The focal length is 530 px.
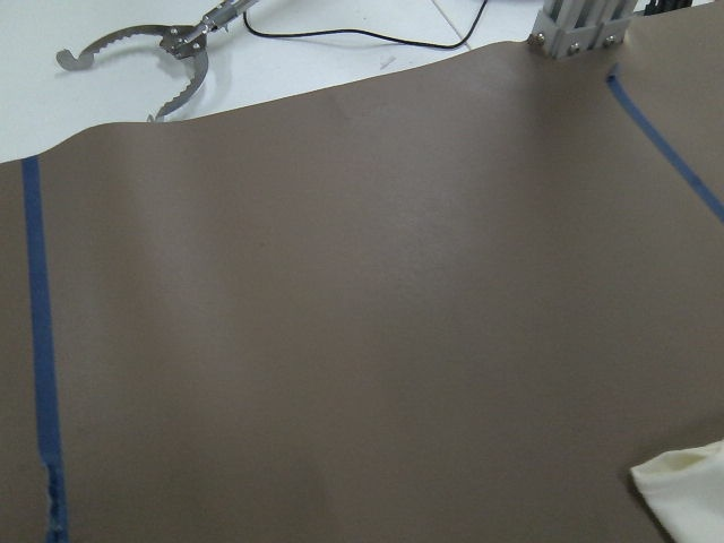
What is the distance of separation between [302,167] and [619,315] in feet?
0.68

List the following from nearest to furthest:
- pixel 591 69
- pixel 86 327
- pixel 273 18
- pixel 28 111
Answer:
pixel 86 327, pixel 591 69, pixel 28 111, pixel 273 18

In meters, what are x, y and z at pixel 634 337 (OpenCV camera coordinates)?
(0.147, 0.034, 0.284)

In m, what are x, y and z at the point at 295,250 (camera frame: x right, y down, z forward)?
(-0.039, -0.014, 0.305)

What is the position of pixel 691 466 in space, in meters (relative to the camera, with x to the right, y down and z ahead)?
(0.156, 0.091, 0.248)

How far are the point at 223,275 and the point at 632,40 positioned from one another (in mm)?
371

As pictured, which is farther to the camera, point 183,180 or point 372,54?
point 372,54

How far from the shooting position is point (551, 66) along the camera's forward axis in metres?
0.40

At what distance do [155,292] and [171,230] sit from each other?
0.04m

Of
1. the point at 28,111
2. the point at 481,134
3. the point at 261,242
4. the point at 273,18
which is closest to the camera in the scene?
the point at 261,242

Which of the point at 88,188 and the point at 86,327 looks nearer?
the point at 86,327

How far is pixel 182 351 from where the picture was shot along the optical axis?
270 mm

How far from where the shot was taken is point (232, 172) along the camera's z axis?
0.33 m

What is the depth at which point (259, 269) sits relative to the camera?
11.71 inches

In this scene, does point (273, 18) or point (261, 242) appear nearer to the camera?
point (261, 242)

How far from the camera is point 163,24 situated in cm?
58.2

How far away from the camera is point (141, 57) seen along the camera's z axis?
0.55 m

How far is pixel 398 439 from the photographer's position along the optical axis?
25.1 centimetres

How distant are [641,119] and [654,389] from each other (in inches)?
8.09

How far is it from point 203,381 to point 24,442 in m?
0.08

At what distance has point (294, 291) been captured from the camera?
0.29 meters

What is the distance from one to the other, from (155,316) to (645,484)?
255 millimetres

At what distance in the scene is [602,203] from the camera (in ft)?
1.09
